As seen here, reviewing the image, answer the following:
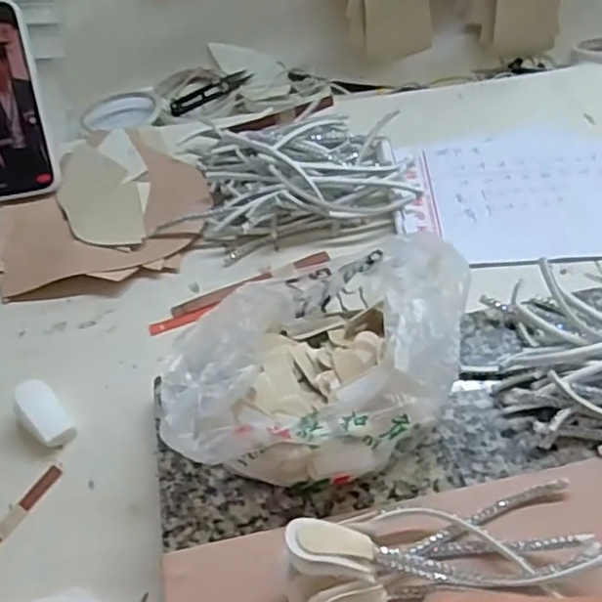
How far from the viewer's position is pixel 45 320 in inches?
19.76

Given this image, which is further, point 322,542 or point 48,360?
point 48,360

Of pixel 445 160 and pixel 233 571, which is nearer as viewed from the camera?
pixel 233 571

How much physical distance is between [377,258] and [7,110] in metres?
0.376

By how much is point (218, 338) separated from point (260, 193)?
17.8cm

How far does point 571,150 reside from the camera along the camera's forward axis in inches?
23.07

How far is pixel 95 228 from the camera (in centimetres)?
54.9

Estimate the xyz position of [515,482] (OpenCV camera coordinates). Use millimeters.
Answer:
(123, 104, 370)

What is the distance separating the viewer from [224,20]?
705mm

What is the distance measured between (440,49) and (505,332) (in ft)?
1.429

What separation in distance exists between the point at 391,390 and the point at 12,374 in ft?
0.933

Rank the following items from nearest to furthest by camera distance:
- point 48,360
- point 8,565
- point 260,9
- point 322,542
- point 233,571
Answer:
1. point 322,542
2. point 233,571
3. point 8,565
4. point 48,360
5. point 260,9

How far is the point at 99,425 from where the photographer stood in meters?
0.440

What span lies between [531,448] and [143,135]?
46.1 centimetres

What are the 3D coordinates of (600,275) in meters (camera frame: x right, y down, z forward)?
(0.231, -0.020, 0.497)

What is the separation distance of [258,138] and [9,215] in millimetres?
237

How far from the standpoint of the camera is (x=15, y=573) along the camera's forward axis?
0.380 meters

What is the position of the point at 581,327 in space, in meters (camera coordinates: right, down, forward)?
(0.180, 0.017, 0.413)

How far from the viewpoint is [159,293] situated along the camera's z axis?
1.674 feet

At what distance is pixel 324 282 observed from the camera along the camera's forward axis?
1.404 feet

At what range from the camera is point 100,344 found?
0.483m

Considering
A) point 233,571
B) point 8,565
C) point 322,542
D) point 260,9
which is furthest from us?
point 260,9

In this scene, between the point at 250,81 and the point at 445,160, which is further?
the point at 250,81
